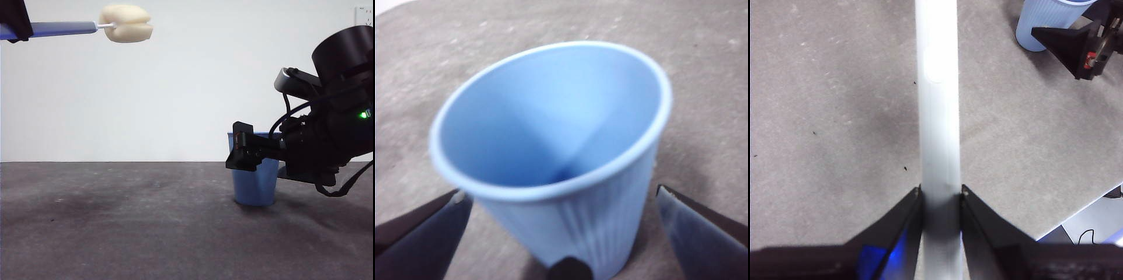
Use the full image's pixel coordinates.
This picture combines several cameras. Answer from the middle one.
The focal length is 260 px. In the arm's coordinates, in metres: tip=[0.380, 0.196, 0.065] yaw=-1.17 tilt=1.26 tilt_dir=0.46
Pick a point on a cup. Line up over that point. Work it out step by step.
Cup: pixel (555, 146)
Spot straight below the gripper: (576, 240)
Error right in the picture ~ -0.005 m
Error up in the picture ~ 0.028 m
Picture right, in the arm's axes = (cos(yaw), sin(yaw)) = (cos(-1.17), sin(-1.17)) = (0.390, -0.921)
Picture up, in the arm's axes = (-sin(yaw), cos(yaw)) = (0.921, 0.390)
Move = error right * picture right + error up * picture up = -0.005 * (0.390, -0.921) + 0.028 * (0.921, 0.390) = (0.024, 0.016) m
New position = tip + move = (0.380, 0.196) + (0.024, 0.016) = (0.404, 0.212) m
Distance to move = sqrt(0.024**2 + 0.016**2) = 0.029 m
Lined up to begin with (within 0.02 m)? 0.029 >= 0.02, so no
